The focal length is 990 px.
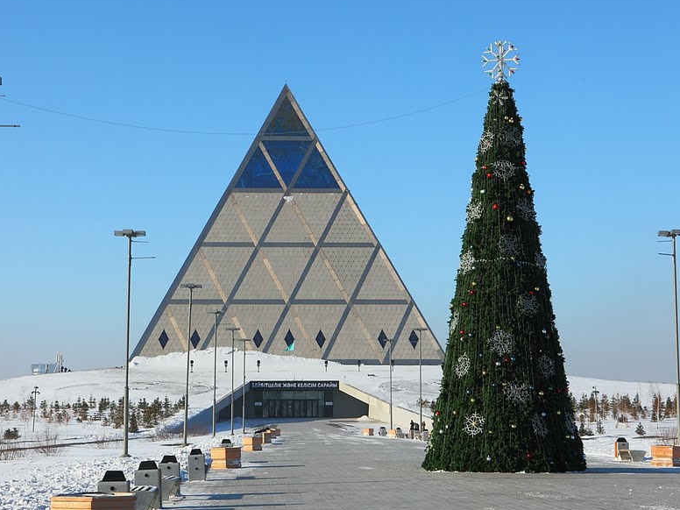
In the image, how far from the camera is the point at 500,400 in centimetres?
2164

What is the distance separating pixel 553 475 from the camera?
2110cm

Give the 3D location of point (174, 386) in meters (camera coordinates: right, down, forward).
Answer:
(-13.20, 10.54, 78.69)

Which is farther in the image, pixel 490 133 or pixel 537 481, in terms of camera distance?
pixel 490 133

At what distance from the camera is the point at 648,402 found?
78.1 meters

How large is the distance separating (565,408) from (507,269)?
11.1ft

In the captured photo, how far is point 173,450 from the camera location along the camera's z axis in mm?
34688

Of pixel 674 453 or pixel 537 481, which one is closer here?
pixel 537 481

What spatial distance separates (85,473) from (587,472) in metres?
11.1

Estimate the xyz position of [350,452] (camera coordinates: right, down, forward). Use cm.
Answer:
(38, 676, 3373)

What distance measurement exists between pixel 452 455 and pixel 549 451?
2.13 m

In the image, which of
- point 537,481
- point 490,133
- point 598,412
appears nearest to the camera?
point 537,481

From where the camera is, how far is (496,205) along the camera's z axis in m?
22.7

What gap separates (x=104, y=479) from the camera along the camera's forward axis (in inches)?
522

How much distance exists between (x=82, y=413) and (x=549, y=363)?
143 ft

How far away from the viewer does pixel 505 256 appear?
22.5 m

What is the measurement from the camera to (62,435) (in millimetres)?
47567

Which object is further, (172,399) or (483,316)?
(172,399)

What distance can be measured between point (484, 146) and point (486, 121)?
630 millimetres

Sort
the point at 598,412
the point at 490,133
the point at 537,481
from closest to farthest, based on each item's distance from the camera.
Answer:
the point at 537,481 < the point at 490,133 < the point at 598,412

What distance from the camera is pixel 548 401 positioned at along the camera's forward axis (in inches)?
858

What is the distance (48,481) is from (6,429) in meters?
31.8

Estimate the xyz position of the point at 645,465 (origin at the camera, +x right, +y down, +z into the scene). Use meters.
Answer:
(7.98, 5.50, 25.79)
